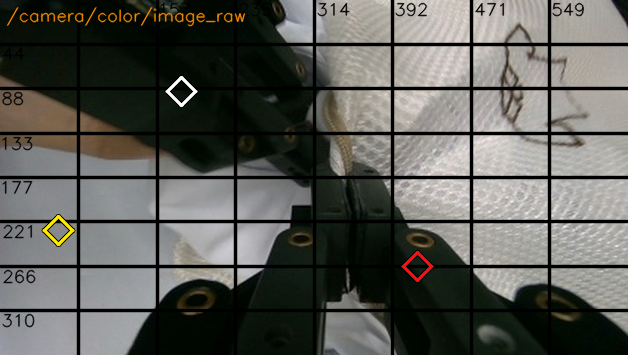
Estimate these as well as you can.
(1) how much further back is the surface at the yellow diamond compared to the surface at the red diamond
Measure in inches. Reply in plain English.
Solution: Something like 5.4in.
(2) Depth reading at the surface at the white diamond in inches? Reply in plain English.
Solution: It's 3.1in away.
